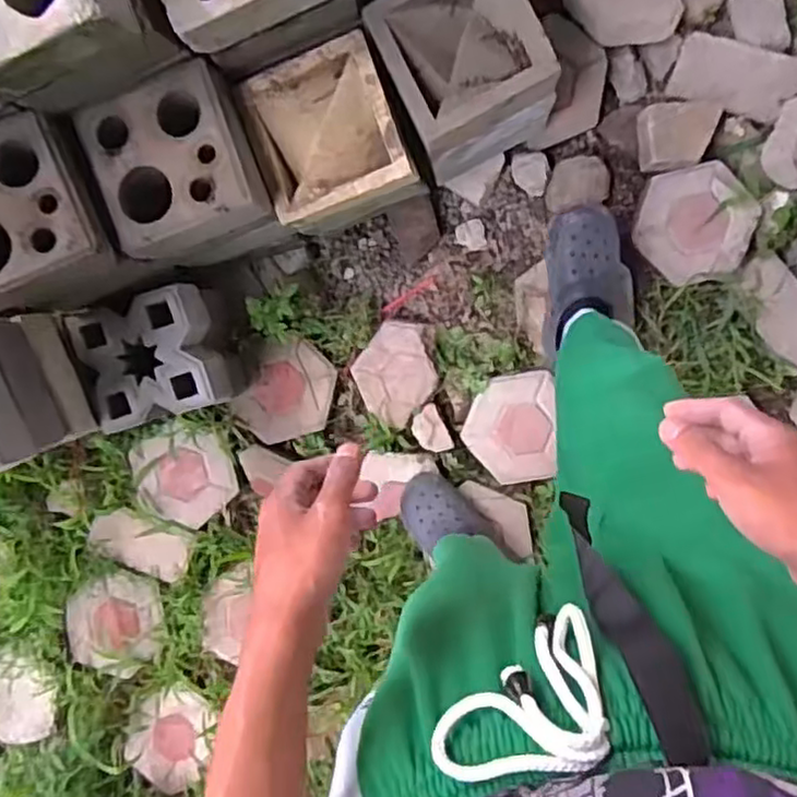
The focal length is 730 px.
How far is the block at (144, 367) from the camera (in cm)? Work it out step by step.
Edges: (78, 358), (228, 316)
Real size ≈ 25.5 cm
Apparent size = √((228 − 78)² + (358 − 316)²) = 156 px
Distance = focal length × real size ÷ apparent size = 730 × 25.5 ÷ 156 = 119.3 cm
